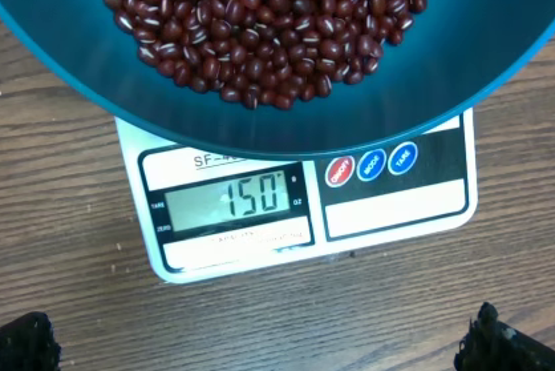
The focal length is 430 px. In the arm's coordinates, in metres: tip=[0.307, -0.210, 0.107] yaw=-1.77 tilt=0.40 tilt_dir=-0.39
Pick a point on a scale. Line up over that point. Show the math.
Scale: pixel (238, 216)
Going straight down, the gripper lands at: (248, 246)
Offset right in the picture ≈ -0.005 m
Offset up in the picture ≈ 0.014 m
Picture right, in the arm's axes = (cos(yaw), sin(yaw)) = (cos(-1.77), sin(-1.77)) = (-0.198, -0.980)
Picture up, in the arm's axes = (-sin(yaw), cos(yaw)) = (0.980, -0.198)
Move = offset right · picture right + offset up · picture up = -0.005 · (-0.198, -0.980) + 0.014 · (0.980, -0.198) = (0.015, 0.002) m
New position = tip + move = (0.307, -0.210) + (0.015, 0.002) = (0.322, -0.208) m
Distance to move = √(0.015² + 0.002²) = 0.015 m
Lined up before the move (within 0.02 m)? 0.015 < 0.02, so yes
